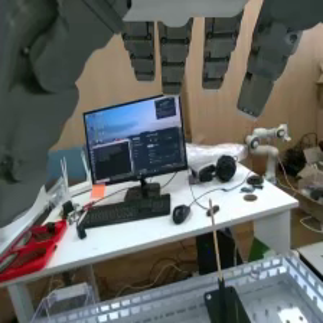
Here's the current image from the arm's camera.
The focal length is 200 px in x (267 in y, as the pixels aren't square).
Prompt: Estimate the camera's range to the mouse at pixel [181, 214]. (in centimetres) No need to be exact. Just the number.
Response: 82

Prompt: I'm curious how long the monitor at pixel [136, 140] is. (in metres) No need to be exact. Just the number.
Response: 0.54

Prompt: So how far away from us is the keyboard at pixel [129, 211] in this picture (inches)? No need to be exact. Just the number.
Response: 38

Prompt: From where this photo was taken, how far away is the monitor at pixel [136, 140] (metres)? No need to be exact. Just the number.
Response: 1.08

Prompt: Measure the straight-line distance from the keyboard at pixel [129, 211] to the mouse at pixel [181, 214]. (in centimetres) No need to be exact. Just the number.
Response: 27

